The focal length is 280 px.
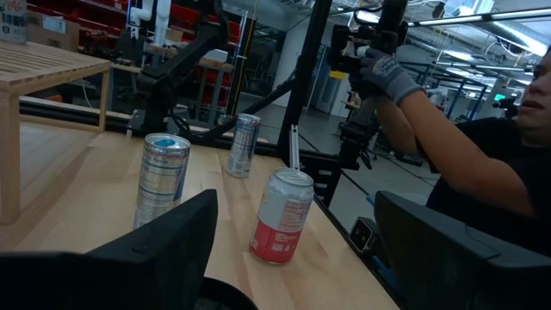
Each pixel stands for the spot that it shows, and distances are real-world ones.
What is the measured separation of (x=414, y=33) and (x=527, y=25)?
1431mm

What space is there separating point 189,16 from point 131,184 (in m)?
3.56

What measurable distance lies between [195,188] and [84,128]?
34.7 centimetres

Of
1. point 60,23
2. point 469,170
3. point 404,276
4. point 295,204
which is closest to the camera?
point 404,276

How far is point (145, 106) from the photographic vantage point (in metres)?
0.70

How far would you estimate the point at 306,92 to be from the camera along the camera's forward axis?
2.616ft

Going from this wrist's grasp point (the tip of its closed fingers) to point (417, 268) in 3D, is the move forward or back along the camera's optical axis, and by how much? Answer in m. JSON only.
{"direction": "back", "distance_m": 0.028}

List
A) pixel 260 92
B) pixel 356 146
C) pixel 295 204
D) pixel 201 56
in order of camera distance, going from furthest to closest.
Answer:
pixel 260 92 > pixel 356 146 > pixel 201 56 > pixel 295 204

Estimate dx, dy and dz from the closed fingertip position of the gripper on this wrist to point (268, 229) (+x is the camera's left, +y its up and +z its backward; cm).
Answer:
(2.2, -7.4, -25.3)

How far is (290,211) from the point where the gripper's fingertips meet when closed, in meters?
0.24

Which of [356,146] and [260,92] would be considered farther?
[260,92]

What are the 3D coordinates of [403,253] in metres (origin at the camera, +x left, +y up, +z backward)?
(-0.040, -0.031, -0.089)

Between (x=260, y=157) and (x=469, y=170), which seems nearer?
(x=469, y=170)

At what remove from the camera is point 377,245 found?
0.44 m

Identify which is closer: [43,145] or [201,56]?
[43,145]

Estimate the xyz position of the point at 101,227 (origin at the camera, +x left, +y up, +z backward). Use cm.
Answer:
(23.0, -9.1, -36.1)

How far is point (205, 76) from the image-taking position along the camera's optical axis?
3112 millimetres

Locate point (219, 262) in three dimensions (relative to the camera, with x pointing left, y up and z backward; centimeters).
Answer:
(7.6, -13.5, -36.1)

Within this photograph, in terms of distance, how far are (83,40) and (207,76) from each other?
1277 millimetres

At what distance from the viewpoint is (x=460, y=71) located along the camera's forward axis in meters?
4.56

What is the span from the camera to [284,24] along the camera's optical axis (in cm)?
508.2

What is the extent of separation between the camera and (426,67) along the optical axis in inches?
181.71

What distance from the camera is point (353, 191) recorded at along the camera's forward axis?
3.26m

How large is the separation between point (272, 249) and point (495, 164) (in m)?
0.42

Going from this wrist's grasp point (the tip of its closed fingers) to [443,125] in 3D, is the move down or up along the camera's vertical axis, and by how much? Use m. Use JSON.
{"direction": "up", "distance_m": 0.079}

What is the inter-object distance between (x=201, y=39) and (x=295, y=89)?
301mm

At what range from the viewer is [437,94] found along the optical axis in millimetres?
4465
